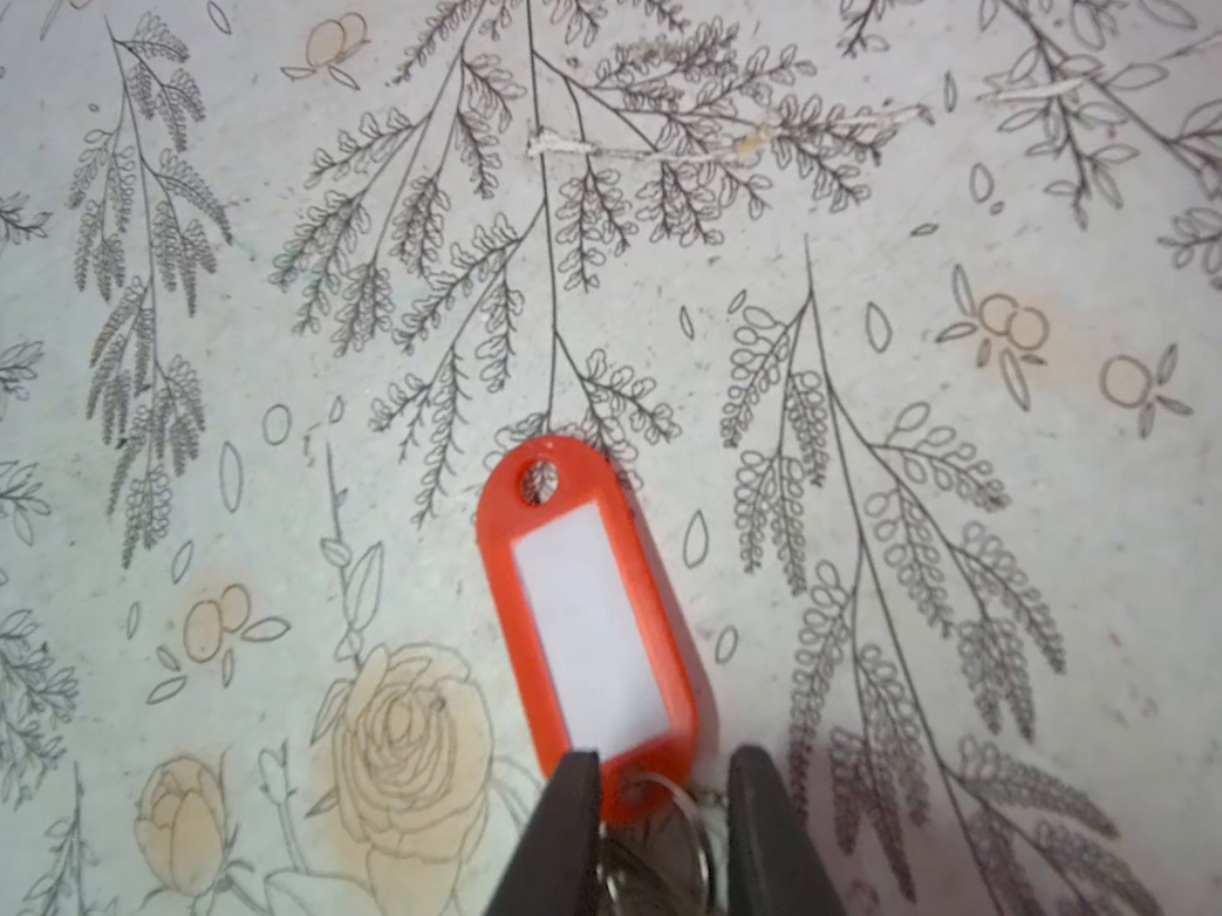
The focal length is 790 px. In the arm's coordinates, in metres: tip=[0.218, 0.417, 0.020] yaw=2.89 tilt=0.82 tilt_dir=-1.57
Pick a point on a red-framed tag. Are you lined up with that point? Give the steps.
Red-framed tag: pixel (594, 650)
Going straight down, the gripper lands at: (665, 793)
Error right in the picture ~ -0.009 m
Error up in the picture ~ 0.016 m
Picture right, in the arm's axes = (cos(yaw), sin(yaw)) = (cos(2.89), sin(2.89)) = (-0.969, 0.249)
Picture up, in the arm's axes = (-sin(yaw), cos(yaw)) = (-0.249, -0.969)
Move = error right * picture right + error up * picture up = -0.009 * (-0.969, 0.249) + 0.016 * (-0.249, -0.969) = (0.005, -0.018) m
Target = tip + move = (0.218, 0.417) + (0.005, -0.018) = (0.223, 0.399) m
Distance to move = sqrt(0.005**2 + (-0.018)**2) = 0.019 m
Lined up (within 0.02 m)? 0.019 < 0.02, so yes
